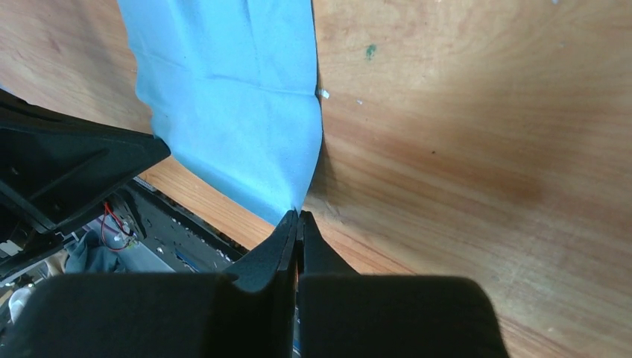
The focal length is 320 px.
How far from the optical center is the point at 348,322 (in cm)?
3.0

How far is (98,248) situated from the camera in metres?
0.591

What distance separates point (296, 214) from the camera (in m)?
0.137

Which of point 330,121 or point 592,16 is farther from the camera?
point 330,121

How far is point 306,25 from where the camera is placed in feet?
0.349

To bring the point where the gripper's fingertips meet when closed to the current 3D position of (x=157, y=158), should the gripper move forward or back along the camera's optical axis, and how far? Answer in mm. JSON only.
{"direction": "forward", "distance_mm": 69}

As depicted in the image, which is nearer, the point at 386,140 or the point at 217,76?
the point at 386,140

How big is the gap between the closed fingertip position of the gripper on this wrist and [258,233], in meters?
0.072

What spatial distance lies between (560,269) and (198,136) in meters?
0.176

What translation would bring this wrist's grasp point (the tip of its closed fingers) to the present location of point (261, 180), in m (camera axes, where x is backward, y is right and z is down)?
(-0.019, -0.021, -0.018)

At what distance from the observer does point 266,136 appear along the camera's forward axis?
5.84 inches

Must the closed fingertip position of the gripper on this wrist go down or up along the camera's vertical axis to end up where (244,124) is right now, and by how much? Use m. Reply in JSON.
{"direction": "up", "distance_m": 0.045}

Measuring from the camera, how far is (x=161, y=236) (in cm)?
36.8

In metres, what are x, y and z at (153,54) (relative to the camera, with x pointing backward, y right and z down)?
(-0.173, -0.087, -0.067)

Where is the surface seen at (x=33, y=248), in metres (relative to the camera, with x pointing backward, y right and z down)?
(-0.350, -0.308, 0.079)

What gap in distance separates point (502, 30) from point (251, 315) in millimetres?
82

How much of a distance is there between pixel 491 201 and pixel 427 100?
37mm

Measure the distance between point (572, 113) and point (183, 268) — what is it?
0.376 meters

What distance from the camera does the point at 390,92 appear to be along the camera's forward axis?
101mm

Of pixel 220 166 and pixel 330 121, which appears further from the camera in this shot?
pixel 220 166

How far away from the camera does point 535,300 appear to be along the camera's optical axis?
10.7cm

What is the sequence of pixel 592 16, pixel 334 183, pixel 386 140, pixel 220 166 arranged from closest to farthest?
pixel 592 16
pixel 386 140
pixel 334 183
pixel 220 166

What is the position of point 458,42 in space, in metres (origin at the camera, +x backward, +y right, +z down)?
(-0.082, 0.038, -0.035)

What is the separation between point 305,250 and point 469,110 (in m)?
0.061

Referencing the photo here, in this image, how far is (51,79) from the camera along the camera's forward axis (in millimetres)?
321

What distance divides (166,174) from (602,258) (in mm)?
264

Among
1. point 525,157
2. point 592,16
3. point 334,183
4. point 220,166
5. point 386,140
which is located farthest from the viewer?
point 220,166
